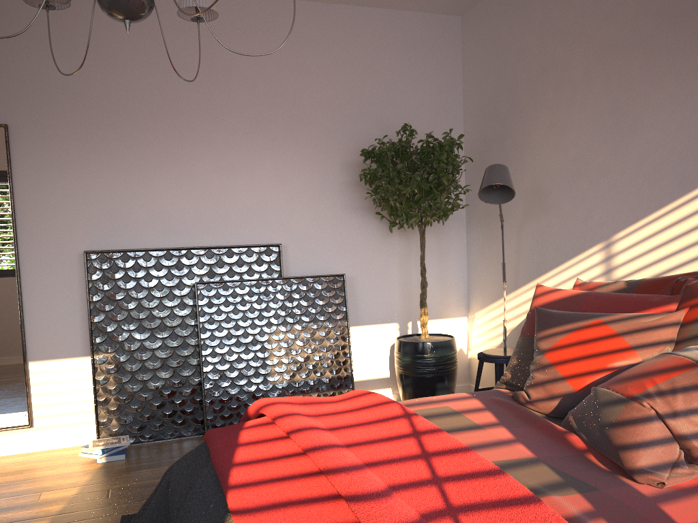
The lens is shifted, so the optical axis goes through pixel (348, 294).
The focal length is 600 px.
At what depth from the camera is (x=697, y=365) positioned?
180cm

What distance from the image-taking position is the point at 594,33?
3.29 m

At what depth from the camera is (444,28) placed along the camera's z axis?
4.54 meters

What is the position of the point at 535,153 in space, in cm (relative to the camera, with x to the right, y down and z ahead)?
(119, -90, 384)

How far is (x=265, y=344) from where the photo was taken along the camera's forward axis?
4014 millimetres

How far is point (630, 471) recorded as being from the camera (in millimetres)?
1671

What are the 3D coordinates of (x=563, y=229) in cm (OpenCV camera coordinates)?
(129, -39, 364)

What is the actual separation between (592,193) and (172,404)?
2867 millimetres

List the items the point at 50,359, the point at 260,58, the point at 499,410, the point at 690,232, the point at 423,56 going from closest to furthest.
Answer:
1. the point at 499,410
2. the point at 690,232
3. the point at 50,359
4. the point at 260,58
5. the point at 423,56

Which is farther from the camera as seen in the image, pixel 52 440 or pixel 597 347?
pixel 52 440

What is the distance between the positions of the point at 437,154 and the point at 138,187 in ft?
6.36

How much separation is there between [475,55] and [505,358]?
7.45 ft

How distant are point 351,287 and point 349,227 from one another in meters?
0.44

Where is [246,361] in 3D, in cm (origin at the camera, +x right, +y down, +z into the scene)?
(-67, 44, 397)

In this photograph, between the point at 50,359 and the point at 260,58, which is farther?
the point at 260,58

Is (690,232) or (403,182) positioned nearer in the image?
(690,232)

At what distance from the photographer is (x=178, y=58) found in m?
3.93

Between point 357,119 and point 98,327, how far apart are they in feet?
7.44

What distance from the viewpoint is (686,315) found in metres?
2.42

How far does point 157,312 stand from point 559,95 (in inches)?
111

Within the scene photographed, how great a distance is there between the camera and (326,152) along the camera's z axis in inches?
169

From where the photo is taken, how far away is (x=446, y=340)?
4.08 metres

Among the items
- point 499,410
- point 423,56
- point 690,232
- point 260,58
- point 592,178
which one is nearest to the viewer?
point 499,410
